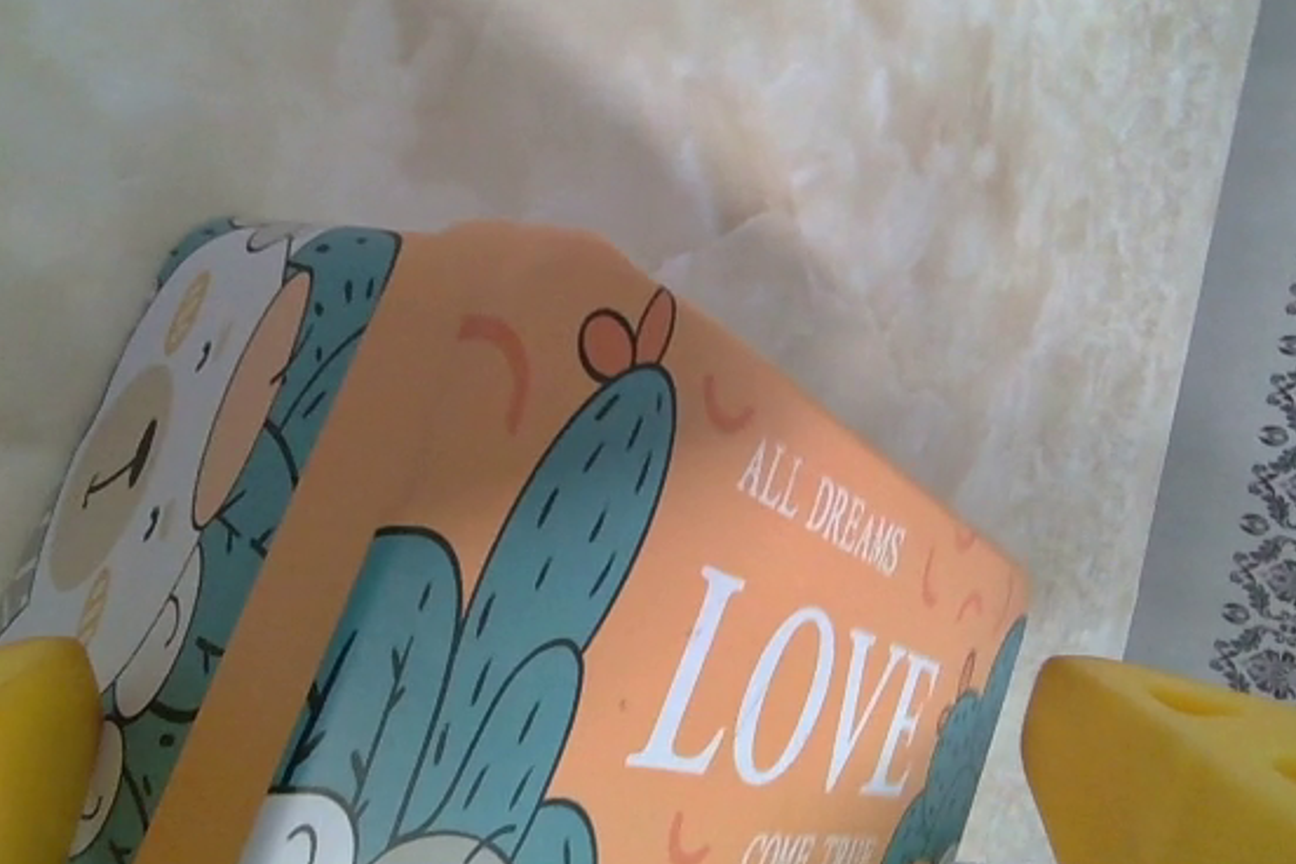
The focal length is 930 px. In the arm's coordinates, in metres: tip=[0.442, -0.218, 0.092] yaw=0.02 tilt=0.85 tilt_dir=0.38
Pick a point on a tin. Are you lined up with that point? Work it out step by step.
Tin: pixel (597, 613)
Spot straight below the gripper: (556, 694)
Offset right in the picture ~ 0.006 m
Offset up in the picture ~ 0.007 m
Picture right, in the arm's axes = (cos(yaw), sin(yaw)) = (cos(0.02), sin(0.02)) = (1.000, 0.020)
Picture up, in the arm's axes = (-sin(yaw), cos(yaw)) = (-0.020, 1.000)
Move = offset right * picture right + offset up * picture up = 0.006 * (1.000, 0.020) + 0.007 * (-0.020, 1.000) = (0.006, 0.007) m
Target = tip + move = (0.442, -0.218) + (0.006, 0.007) = (0.448, -0.211) m
Length of the move = sqrt(0.006**2 + 0.007**2) = 0.009 m
Lined up (within 0.02 m)? 0.009 < 0.02, so yes
